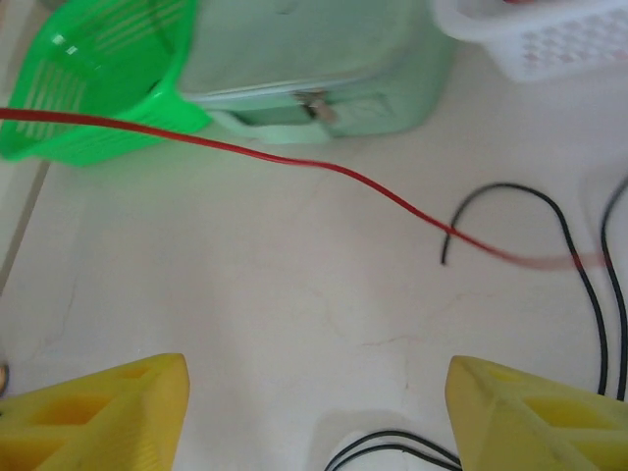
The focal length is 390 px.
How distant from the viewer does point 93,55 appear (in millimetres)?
641

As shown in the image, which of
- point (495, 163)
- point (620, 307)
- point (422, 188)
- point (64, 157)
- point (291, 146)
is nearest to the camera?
point (620, 307)

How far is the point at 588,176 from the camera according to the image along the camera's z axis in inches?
10.38

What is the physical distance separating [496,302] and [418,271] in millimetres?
59

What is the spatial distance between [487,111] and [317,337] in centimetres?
23.3

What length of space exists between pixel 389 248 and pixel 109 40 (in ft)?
1.935

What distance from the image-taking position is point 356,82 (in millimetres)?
285

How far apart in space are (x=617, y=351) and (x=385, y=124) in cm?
23.0

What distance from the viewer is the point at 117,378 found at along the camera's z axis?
7.7cm

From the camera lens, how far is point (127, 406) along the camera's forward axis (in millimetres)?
67

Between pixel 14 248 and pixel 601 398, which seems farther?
pixel 14 248

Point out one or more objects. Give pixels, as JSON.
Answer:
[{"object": "red cable", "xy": [294, 162]}]

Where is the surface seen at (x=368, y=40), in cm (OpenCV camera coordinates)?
(4.1, -14.2, 27.9)

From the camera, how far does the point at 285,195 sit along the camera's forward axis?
390 millimetres

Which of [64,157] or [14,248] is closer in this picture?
[64,157]

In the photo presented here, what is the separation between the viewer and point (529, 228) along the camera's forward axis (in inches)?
10.72

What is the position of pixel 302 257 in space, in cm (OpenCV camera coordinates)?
(-0.9, 2.0, 35.8)

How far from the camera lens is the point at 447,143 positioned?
0.321 metres
